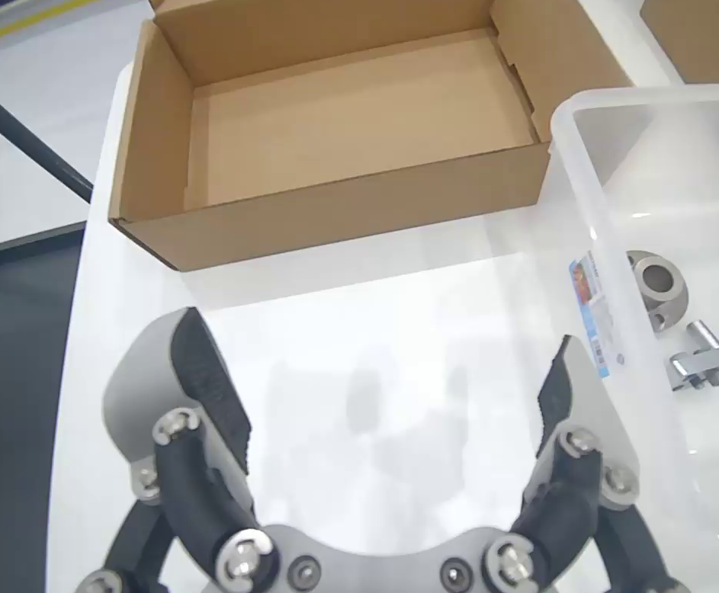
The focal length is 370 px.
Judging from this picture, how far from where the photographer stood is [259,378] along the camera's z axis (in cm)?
23.3

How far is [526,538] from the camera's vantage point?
64mm

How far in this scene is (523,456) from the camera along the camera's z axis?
198 millimetres

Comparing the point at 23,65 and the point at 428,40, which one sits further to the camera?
the point at 23,65

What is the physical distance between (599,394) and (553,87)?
0.27m

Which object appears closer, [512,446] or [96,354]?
[512,446]

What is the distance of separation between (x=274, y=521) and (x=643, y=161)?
0.987 feet

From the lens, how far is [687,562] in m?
0.17

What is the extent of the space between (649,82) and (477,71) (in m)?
0.14

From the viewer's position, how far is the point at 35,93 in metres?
1.21

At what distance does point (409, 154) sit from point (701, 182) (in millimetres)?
205

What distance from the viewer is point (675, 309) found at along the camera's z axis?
0.21m

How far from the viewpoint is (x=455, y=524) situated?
18.8 centimetres

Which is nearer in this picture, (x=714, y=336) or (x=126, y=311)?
(x=714, y=336)

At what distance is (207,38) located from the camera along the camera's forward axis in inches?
12.35

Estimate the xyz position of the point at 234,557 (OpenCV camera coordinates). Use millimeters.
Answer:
(-22, 45, 59)

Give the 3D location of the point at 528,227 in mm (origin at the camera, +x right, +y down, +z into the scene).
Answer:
(117, -48, 254)
